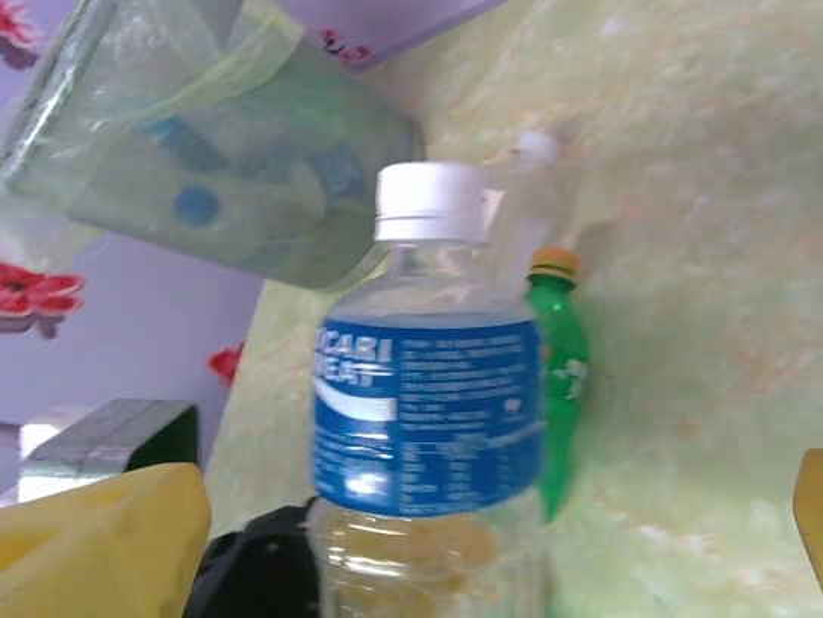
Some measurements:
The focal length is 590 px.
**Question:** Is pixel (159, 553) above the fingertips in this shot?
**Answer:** no

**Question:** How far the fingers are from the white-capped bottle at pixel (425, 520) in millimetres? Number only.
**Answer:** 54

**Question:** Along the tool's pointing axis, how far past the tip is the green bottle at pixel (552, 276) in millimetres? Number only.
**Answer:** 258

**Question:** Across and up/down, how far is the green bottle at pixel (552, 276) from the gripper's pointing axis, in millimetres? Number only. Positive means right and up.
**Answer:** (38, -93)

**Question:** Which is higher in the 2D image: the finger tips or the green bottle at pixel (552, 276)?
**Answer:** the green bottle at pixel (552, 276)

